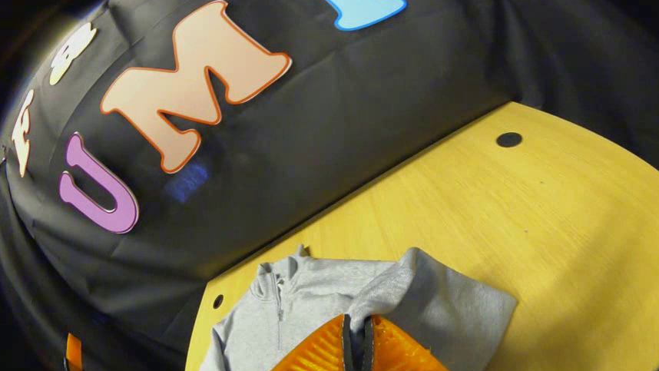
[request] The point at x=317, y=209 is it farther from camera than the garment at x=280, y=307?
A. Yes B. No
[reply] A
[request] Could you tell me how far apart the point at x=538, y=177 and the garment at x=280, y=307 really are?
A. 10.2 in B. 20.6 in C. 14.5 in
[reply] B
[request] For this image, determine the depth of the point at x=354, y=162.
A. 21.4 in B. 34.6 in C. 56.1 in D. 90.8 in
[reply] A
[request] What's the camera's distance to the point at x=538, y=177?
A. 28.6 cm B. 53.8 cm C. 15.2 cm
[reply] A
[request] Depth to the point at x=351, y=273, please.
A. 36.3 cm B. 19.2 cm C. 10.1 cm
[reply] A
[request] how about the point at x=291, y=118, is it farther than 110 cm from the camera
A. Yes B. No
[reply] B
